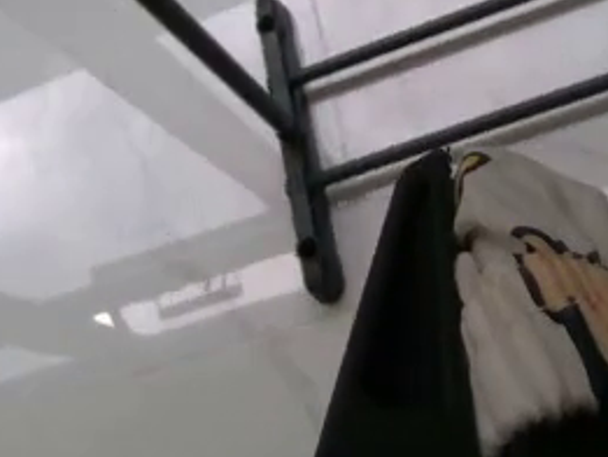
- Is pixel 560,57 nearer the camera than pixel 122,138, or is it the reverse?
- pixel 560,57
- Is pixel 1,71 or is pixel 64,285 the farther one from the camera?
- pixel 1,71
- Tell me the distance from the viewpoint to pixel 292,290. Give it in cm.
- 88.9 cm
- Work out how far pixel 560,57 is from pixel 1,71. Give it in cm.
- 82.1 cm
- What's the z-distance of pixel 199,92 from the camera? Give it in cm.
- 102.8 cm
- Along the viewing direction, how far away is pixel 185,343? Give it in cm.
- 92.1 cm
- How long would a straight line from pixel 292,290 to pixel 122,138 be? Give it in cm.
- 34.3 cm
